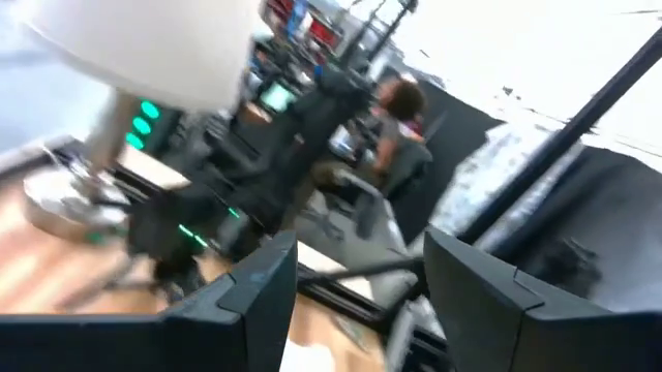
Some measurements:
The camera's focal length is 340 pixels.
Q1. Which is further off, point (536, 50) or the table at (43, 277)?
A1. Point (536, 50).

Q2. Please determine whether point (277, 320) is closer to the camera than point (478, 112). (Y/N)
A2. Y.

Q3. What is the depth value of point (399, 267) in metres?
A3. 0.69 m.

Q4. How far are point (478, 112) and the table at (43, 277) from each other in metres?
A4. 3.84 m.

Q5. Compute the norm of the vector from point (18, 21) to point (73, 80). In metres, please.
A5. 2.78 m.

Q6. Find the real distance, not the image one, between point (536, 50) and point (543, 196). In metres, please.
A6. 2.20 m.

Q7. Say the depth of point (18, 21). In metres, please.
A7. 0.33 m.

